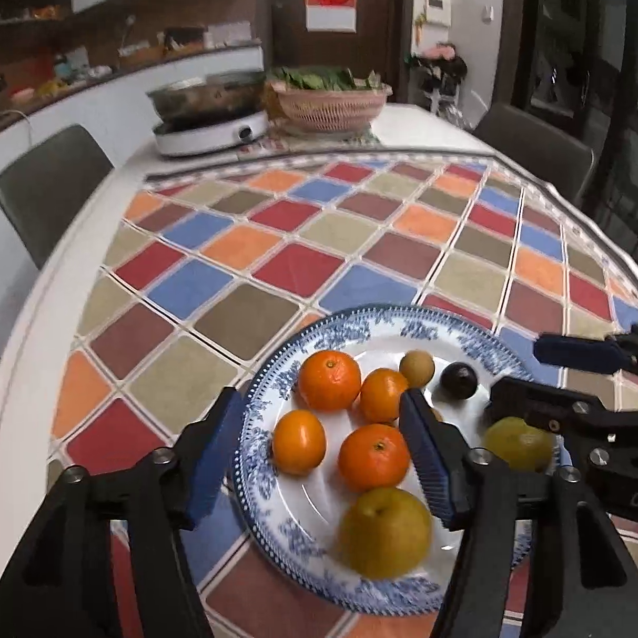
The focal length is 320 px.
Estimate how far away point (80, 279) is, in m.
0.304
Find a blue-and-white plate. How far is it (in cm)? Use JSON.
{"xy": [293, 515], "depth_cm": 15.3}
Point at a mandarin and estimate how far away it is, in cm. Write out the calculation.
Location: (328, 375)
Edge pixels: (297, 380), (361, 380)
Size in the image = 361 − 297 = 64 px
True size ≈ 3.9 cm
Distance = focal length × true size ÷ size in the image = 320 × 3.9 ÷ 64 = 19.5 cm
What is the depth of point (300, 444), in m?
0.165
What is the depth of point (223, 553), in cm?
14.2
